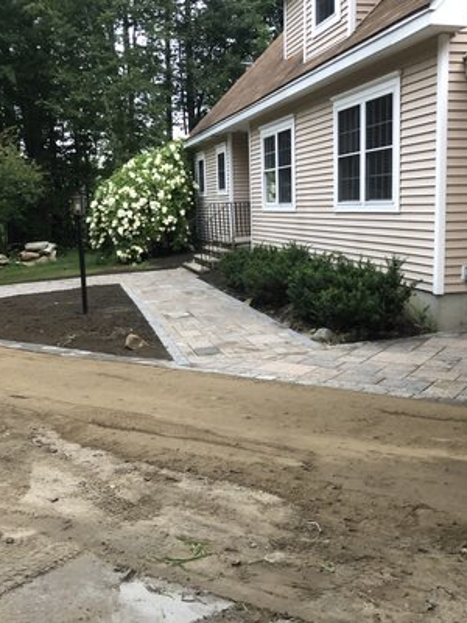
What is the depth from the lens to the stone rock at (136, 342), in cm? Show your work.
Opposite edges: (124, 344), (148, 344)
Physical size parallel to the image plane ≈ 28.9 cm
Size in pixels = 148 − 124 = 24 px
Focal length ≈ 650 px
Depth = focal length × physical size ÷ size in pixels = 650 × 28.9 ÷ 24 = 782.7 cm
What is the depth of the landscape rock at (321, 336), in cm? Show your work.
Opposite edges: (311, 332), (334, 338)
Physical size parallel to the image plane ≈ 27.8 cm
Size in pixels = √((334 − 311)² + (338 − 332)²) = 24 px
Depth = focal length × physical size ÷ size in pixels = 650 × 27.8 ÷ 24 = 752.9 cm
